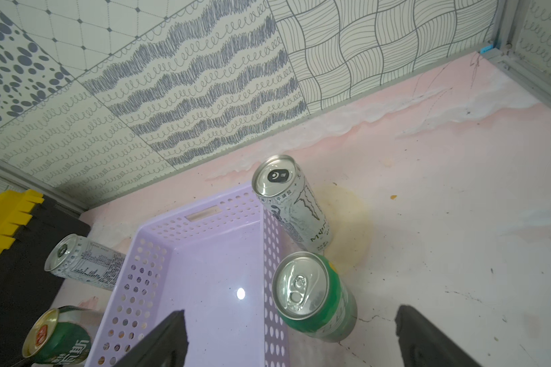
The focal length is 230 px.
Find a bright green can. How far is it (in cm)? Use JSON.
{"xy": [316, 305], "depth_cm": 18.7}
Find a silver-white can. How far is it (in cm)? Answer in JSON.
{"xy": [280, 185], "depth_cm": 23.2}
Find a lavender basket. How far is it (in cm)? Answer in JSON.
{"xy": [204, 255], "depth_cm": 41.3}
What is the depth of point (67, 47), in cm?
42.0
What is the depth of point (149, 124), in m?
0.545
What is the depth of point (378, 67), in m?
0.477
